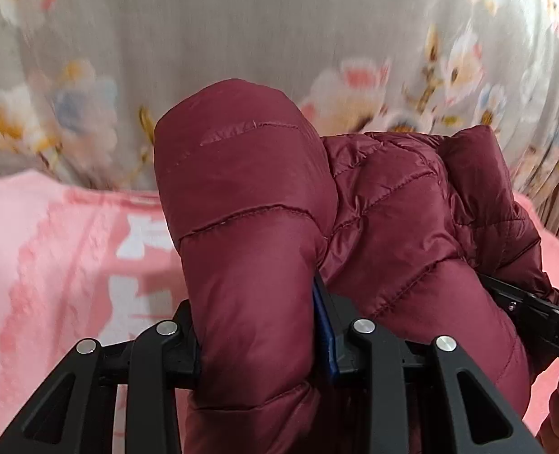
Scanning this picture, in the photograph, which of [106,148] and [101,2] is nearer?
[101,2]

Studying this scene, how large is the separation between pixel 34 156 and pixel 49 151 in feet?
0.112

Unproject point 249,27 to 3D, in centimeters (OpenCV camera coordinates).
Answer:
(-3.6, -25.9, 29.4)

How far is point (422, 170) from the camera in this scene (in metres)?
0.140

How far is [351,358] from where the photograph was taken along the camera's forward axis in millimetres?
67

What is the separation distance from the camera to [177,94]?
33.9 centimetres

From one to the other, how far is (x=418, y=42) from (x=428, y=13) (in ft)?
0.214

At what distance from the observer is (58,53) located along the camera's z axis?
236 millimetres

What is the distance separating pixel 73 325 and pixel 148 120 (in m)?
0.302

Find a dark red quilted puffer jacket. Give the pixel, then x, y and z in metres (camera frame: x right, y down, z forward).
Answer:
(260,252), at (-0.006, 0.008, 0.084)

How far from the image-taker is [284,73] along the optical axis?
0.350 meters

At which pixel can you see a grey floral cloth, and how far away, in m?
[265,12], 0.282 m

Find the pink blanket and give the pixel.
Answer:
(16,270)

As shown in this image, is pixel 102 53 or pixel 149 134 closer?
pixel 102 53

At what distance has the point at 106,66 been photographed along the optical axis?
27.8 centimetres

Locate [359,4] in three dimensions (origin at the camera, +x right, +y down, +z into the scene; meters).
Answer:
(0.123, -0.317, 0.295)

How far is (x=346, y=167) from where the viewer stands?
13.8cm

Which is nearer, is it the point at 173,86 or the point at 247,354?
the point at 247,354

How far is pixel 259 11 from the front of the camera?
28.0 cm

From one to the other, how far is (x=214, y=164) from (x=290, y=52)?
0.315 metres
